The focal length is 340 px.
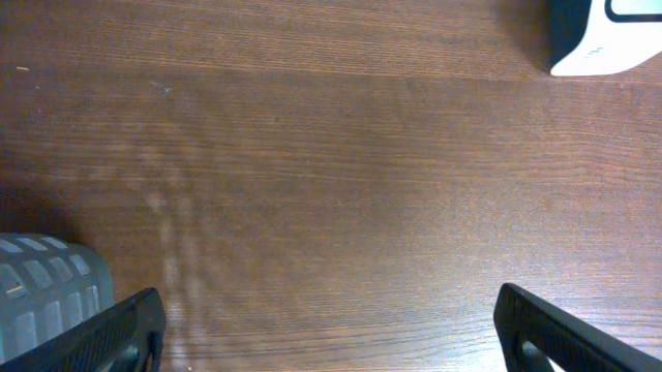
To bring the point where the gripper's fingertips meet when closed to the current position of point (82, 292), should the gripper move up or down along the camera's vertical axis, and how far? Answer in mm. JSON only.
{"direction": "down", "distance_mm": 42}

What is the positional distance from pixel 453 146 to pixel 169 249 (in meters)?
0.288

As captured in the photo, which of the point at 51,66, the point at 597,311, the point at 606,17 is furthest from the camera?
the point at 597,311

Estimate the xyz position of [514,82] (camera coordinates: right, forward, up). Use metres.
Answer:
(0.188, 0.343, 0.108)

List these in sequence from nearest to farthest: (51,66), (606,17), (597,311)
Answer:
(606,17)
(51,66)
(597,311)

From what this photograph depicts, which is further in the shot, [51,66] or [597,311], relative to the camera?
[597,311]

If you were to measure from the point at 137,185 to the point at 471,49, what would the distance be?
351 mm

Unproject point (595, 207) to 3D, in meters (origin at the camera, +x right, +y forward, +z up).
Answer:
(0.272, 0.344, -0.021)

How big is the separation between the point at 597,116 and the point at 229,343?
43.5cm

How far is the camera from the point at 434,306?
0.324 meters

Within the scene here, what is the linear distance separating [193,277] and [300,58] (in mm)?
229

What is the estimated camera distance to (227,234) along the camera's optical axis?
310 mm

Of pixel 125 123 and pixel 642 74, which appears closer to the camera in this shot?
pixel 125 123

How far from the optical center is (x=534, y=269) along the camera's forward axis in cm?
33.5

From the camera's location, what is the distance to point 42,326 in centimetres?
19.1

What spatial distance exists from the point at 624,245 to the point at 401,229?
9.35 inches

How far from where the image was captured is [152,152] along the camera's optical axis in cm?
30.8

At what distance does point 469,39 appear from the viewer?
34.1 centimetres

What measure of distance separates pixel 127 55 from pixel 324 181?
21.8 cm

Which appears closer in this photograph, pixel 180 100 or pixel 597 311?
pixel 180 100

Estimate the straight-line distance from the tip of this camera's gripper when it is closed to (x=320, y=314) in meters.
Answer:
0.236

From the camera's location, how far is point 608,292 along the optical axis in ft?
1.117

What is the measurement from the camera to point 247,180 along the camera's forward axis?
1.031 feet

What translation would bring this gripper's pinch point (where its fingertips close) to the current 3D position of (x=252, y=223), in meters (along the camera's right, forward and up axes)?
(-0.073, 0.218, -0.001)

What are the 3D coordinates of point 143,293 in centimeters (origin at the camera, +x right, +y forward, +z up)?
(-4.9, 8.6, -2.8)

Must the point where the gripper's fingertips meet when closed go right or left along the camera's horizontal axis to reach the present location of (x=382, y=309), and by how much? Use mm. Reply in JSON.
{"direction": "right", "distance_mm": 49}

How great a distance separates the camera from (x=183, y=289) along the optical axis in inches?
11.99
